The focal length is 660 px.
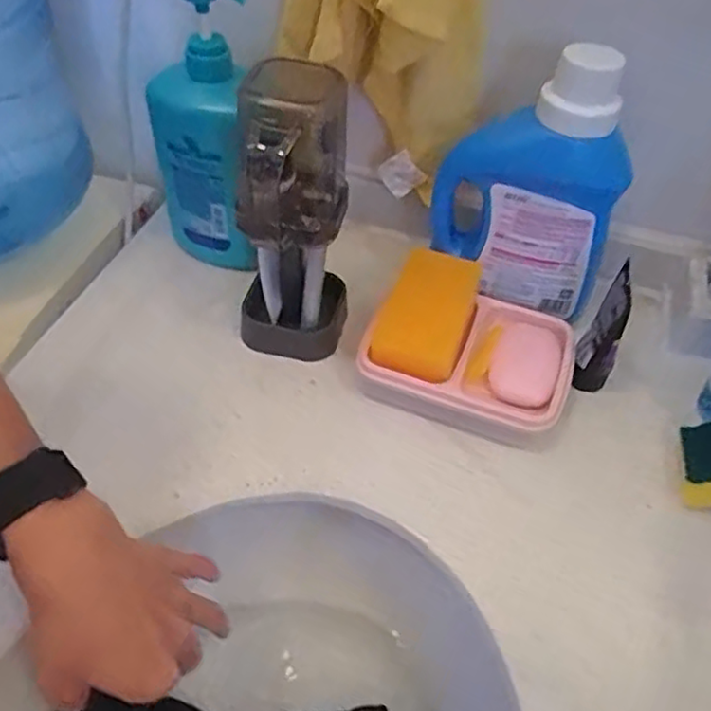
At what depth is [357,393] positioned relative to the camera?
20.93 inches

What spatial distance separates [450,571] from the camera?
0.435m

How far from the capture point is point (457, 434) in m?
0.510

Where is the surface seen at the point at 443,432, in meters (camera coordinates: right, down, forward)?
(0.068, 0.060, 0.514)

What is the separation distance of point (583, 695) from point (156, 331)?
40.2 cm

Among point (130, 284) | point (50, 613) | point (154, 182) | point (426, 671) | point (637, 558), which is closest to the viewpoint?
point (50, 613)

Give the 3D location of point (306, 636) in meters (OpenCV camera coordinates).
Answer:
(-0.039, 0.223, 0.524)

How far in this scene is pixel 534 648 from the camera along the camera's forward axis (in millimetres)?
402

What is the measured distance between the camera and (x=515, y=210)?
0.509 m

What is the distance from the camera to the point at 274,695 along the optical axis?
50.0 cm

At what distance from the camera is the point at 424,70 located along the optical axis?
49.3cm

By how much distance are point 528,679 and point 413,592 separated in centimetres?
15.5

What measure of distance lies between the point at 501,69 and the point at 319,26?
20.8 cm

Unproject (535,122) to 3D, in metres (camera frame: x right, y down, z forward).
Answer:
(0.130, -0.169, 0.480)

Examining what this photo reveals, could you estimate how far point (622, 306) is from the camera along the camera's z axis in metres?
0.485

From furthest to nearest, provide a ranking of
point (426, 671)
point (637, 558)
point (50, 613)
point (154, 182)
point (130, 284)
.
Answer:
1. point (154, 182)
2. point (130, 284)
3. point (426, 671)
4. point (637, 558)
5. point (50, 613)

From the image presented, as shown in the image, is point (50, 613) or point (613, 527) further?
point (613, 527)

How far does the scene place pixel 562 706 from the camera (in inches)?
14.95

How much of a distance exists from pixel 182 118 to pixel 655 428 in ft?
1.455

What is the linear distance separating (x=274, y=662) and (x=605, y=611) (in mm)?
250

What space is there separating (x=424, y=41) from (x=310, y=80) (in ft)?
0.303

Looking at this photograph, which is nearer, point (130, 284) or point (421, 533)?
point (421, 533)

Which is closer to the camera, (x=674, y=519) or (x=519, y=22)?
(x=674, y=519)
